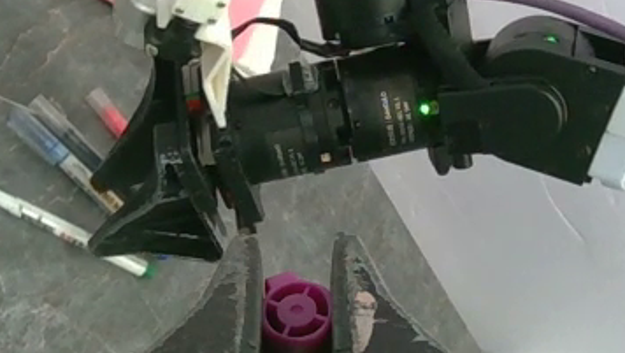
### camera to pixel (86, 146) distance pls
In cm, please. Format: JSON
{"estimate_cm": 50.4}

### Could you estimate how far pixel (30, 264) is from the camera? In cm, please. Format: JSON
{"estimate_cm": 43.4}

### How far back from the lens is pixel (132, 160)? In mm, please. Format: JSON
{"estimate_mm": 437}

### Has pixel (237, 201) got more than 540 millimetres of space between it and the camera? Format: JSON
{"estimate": false}

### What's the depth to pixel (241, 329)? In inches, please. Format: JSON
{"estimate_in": 3.7}

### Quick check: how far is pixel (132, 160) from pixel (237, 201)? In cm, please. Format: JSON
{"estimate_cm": 8.4}

